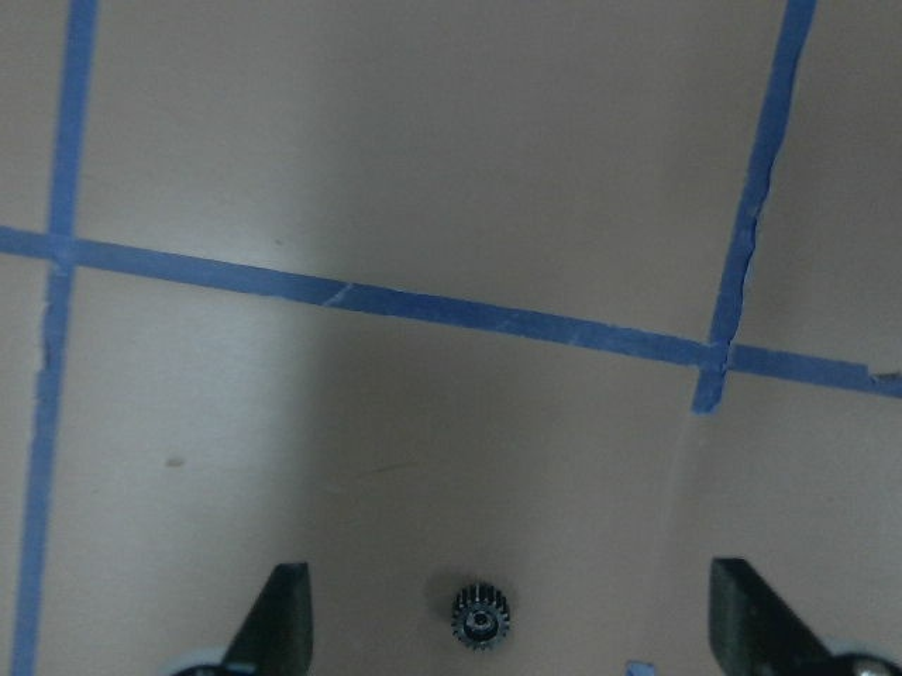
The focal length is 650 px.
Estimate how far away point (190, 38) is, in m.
0.218
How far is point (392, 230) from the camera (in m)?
0.225
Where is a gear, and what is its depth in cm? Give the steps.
Position in the image: (479, 618)
Endpoints: (453, 615), (509, 615)
Size in the image = 509 − 453 = 56 px
True size ≈ 2.1 cm
Depth = focal length × true size ÷ size in the image = 650 × 2.1 ÷ 56 = 24.4 cm
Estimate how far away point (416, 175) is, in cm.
22.3
